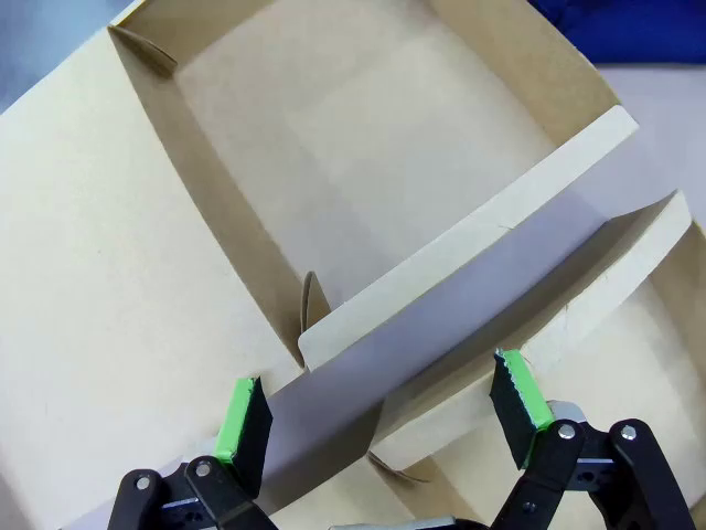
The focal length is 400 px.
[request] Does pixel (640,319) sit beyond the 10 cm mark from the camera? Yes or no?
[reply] yes
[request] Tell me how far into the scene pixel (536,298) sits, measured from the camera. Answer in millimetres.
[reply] 193 mm
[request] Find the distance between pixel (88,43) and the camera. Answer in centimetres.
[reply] 17.8 cm
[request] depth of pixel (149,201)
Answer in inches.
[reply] 6.5 in
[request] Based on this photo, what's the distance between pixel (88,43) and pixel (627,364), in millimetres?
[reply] 399 mm
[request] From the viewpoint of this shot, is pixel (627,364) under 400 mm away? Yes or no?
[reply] yes
